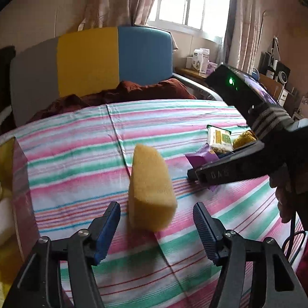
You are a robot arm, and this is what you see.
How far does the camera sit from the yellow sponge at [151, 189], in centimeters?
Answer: 11.2 cm
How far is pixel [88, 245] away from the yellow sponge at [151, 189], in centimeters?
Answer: 6.4 cm
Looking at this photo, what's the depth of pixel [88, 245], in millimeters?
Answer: 63 mm
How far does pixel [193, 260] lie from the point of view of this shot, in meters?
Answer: 0.113 m
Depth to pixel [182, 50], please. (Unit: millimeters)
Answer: 1095 mm
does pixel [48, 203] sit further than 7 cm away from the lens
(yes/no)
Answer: Yes
